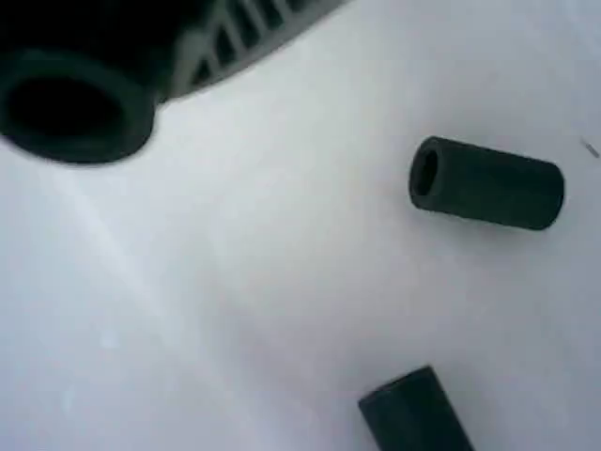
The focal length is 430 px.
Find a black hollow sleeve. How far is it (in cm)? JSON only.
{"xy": [466, 180], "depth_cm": 10.8}
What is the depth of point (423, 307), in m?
0.118
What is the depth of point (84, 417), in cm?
9.0
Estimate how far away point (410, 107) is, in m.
0.129
